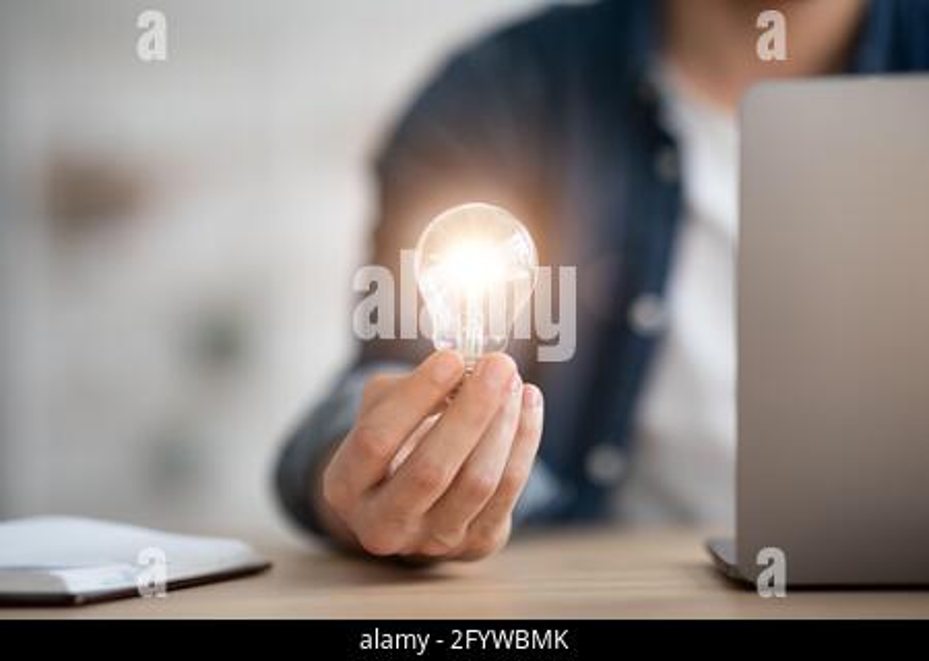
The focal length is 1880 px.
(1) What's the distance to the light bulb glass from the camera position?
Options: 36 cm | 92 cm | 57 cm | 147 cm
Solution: 92 cm
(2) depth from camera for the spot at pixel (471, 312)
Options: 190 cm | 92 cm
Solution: 92 cm
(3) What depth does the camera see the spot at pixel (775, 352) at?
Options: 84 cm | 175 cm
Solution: 84 cm
